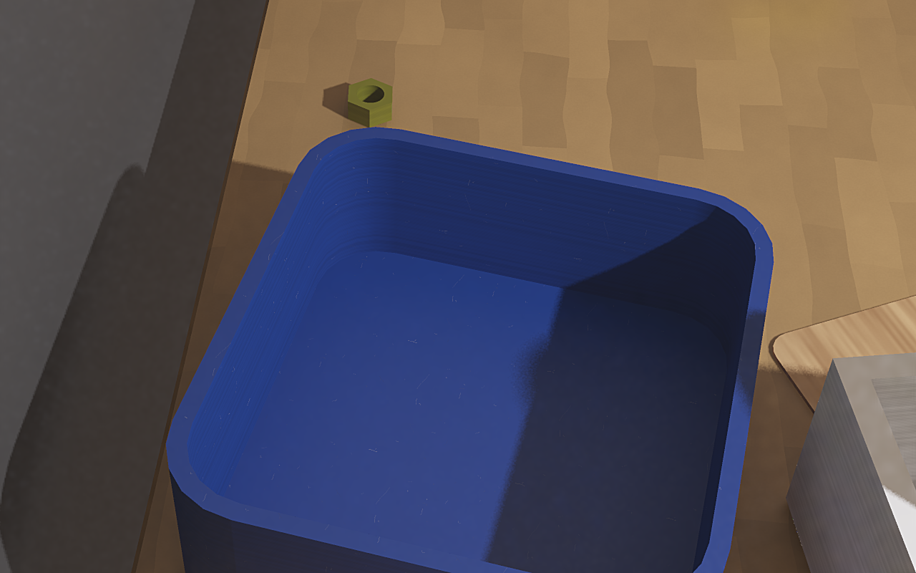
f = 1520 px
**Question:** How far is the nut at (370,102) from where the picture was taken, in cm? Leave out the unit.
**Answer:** 67.8

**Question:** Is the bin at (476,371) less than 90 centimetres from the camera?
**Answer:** yep

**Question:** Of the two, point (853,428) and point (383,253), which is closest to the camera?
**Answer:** point (853,428)

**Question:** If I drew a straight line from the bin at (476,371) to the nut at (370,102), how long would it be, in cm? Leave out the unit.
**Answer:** 16.4

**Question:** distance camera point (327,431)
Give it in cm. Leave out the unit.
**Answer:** 54.6

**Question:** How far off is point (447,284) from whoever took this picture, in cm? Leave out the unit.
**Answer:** 59.9

